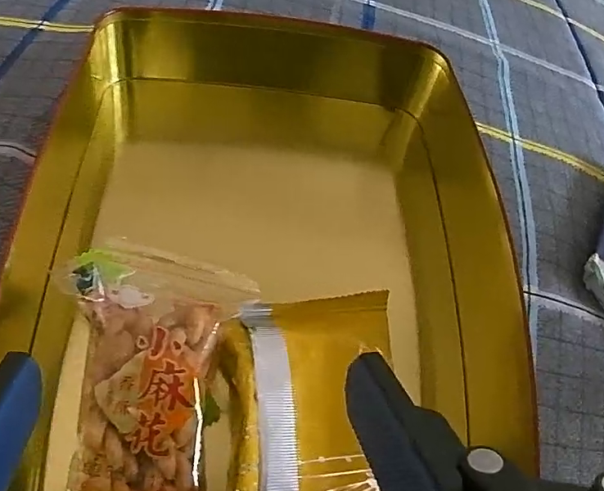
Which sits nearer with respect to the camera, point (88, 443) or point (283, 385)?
point (88, 443)

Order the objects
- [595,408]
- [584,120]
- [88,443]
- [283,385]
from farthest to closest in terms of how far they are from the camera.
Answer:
[584,120] > [595,408] > [283,385] > [88,443]

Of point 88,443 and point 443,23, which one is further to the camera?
point 443,23

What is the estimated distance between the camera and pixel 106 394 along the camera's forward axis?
0.142 metres

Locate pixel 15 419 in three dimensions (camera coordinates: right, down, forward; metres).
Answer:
(-0.053, 0.034, 0.081)

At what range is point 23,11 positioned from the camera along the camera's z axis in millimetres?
277

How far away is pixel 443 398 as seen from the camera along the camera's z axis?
0.197 meters

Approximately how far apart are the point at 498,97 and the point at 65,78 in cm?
27.4

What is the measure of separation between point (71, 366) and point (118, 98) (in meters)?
0.142

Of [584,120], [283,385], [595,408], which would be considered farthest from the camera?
[584,120]

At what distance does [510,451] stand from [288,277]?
0.114 meters

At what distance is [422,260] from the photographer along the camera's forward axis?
23.0 cm

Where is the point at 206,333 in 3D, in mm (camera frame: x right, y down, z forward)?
(-30, 28, 157)

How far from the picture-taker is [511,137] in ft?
0.964

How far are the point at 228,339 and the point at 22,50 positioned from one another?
227 mm

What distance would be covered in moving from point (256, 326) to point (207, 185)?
8.1 centimetres

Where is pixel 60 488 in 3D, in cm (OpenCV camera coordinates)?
(-8.0, 8.8, 14.7)

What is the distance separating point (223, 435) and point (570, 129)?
0.304 metres

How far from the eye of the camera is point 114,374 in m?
0.144

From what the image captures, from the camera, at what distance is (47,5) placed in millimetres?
284

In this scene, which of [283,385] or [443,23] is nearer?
[283,385]

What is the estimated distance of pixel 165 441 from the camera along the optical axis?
0.463ft

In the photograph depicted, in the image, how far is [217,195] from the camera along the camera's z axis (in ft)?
0.741
